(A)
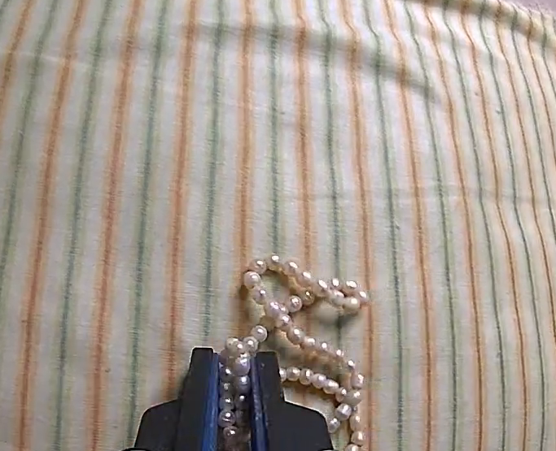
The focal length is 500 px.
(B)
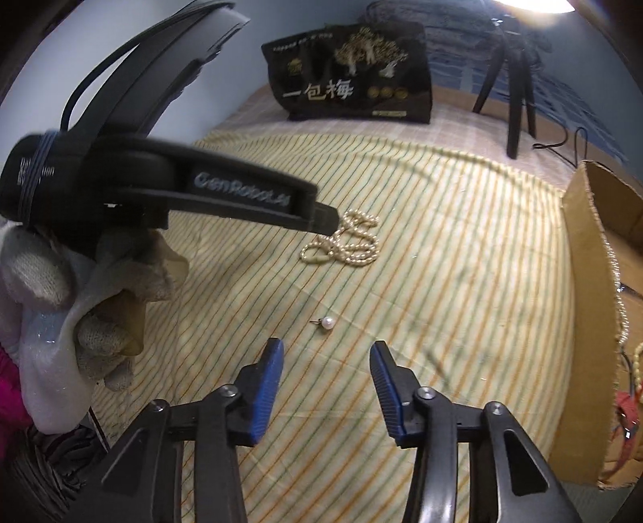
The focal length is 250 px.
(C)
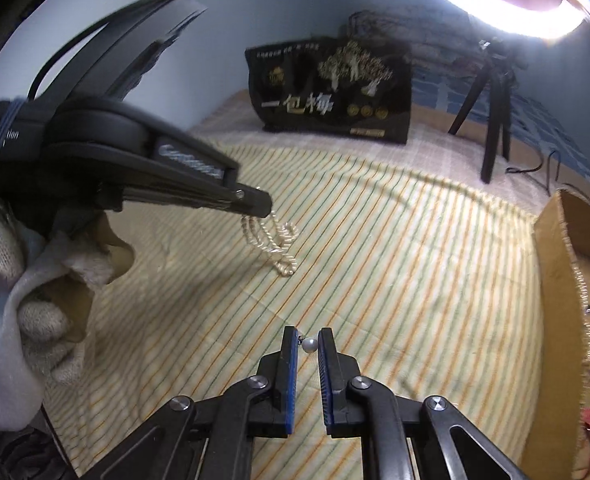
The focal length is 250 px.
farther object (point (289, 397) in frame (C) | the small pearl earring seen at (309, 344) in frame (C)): the small pearl earring seen at (309, 344) in frame (C)
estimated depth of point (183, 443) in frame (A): 8.3 cm
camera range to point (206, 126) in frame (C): 46.6 cm
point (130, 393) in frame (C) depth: 14.8 cm
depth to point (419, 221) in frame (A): 15.6 cm
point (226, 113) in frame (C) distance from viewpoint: 49.3 cm
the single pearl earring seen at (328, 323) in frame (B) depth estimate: 16.3 cm
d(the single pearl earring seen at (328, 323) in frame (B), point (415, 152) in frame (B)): 20.8 cm
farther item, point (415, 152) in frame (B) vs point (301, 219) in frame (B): point (415, 152) in frame (B)
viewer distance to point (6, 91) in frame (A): 13.2 cm
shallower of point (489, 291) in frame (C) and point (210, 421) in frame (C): point (210, 421) in frame (C)
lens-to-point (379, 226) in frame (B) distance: 19.7 cm
